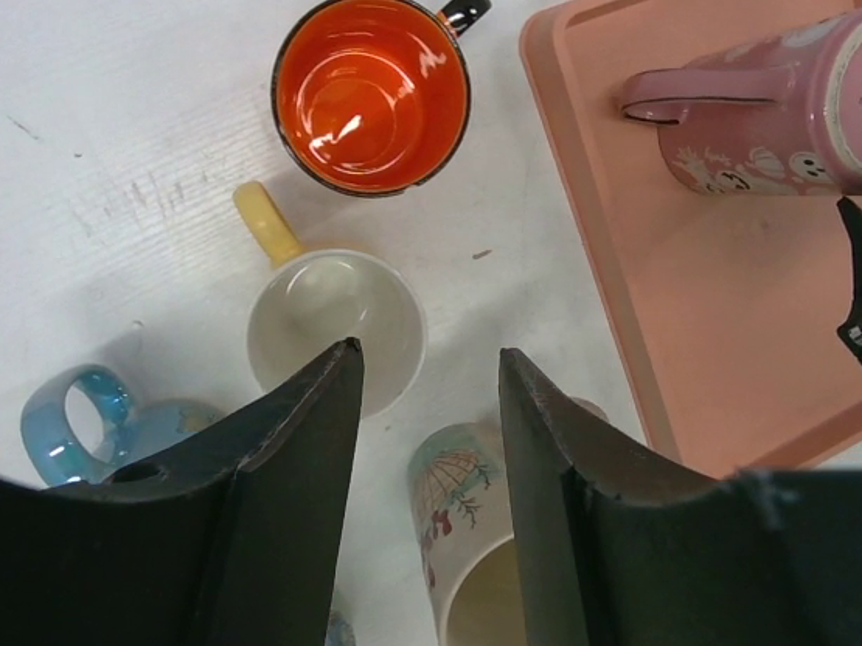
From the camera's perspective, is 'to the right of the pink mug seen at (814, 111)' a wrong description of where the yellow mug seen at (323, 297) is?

Yes

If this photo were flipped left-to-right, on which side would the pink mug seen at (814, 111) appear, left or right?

Left

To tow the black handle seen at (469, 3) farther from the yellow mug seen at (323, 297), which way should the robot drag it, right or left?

Right

